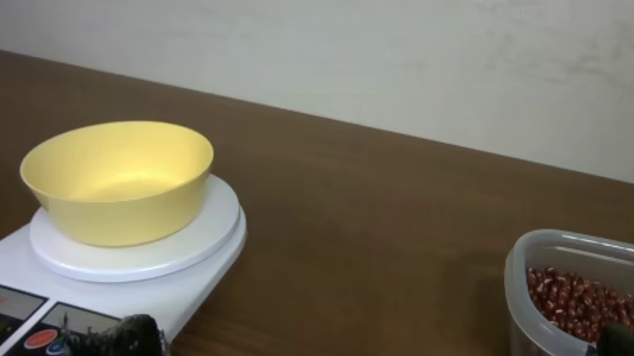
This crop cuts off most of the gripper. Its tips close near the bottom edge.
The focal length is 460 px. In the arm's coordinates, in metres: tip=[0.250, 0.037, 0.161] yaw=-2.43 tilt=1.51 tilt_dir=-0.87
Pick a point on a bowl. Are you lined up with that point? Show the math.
Bowl: at (113, 176)
Spot straight below the gripper: below the image
Offset right in the image ≈ -0.202 m
Offset up in the image ≈ 0.250 m
Image right, in the arm's axes = (cos(yaw), sin(yaw)) = (cos(-2.43), sin(-2.43)) = (-0.757, -0.653)
Image up, in the arm's axes = (-sin(yaw), cos(yaw)) = (0.653, -0.757)
Move = offset right × image right + offset up × image up = -0.202 × (-0.757, -0.653) + 0.250 × (0.653, -0.757) = (0.316, -0.057) m
Goal = tip + move = (0.250, 0.037) + (0.316, -0.057) = (0.566, -0.020) m
Distance to move = √(0.316² + (-0.057)²) = 0.321 m
Lined up (within 0.02 m)? 0.321 ≥ 0.02, so no
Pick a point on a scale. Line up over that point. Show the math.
Scale: at (39, 279)
Spot straight below the gripper: below the image
Offset right in the image ≈ -0.205 m
Offset up in the image ≈ 0.156 m
Image right, in the arm's axes = (cos(yaw), sin(yaw)) = (cos(-2.43), sin(-2.43)) = (-0.757, -0.653)
Image up, in the arm's axes = (-sin(yaw), cos(yaw)) = (0.653, -0.757)
Move = offset right × image right + offset up × image up = -0.205 × (-0.757, -0.653) + 0.156 × (0.653, -0.757) = (0.257, 0.016) m
Goal = tip + move = (0.250, 0.037) + (0.257, 0.016) = (0.507, 0.053) m
Distance to move = √(0.257² + 0.016²) = 0.257 m
Lined up before the move (within 0.02 m)? 0.257 ≥ 0.02, so no
